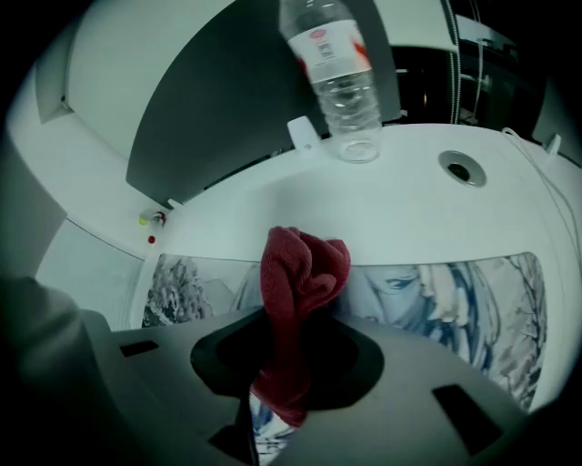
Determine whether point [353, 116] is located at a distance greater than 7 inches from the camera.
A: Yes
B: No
B
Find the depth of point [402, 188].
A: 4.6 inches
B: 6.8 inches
A
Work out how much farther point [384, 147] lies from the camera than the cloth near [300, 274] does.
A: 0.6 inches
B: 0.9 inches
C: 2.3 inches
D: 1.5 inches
C
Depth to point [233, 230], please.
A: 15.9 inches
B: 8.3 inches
B
